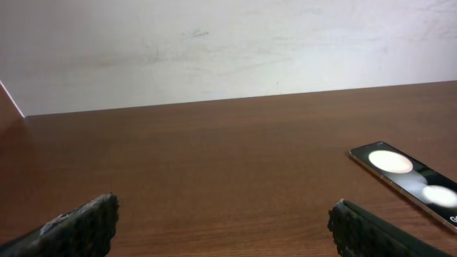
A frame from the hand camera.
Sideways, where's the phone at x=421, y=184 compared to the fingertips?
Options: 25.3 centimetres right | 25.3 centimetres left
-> 25.3 centimetres right
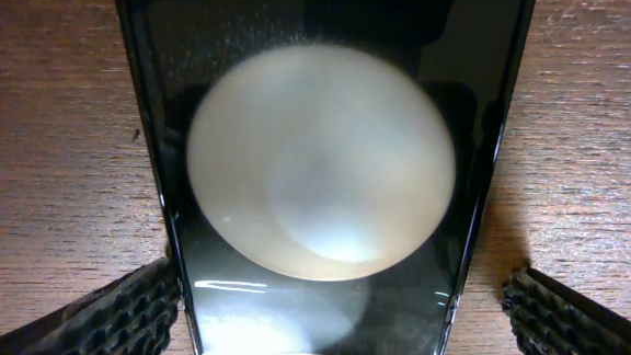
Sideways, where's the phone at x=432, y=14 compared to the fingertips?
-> 1.6 centimetres right
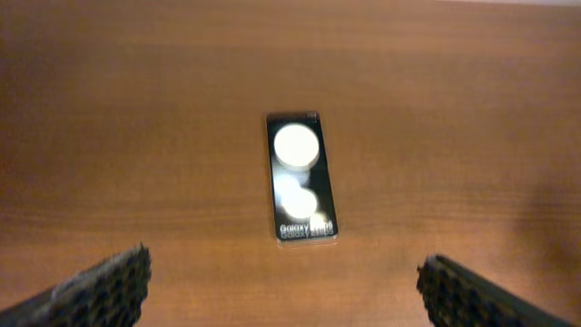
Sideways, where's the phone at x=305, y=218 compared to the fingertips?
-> 1.6 centimetres right
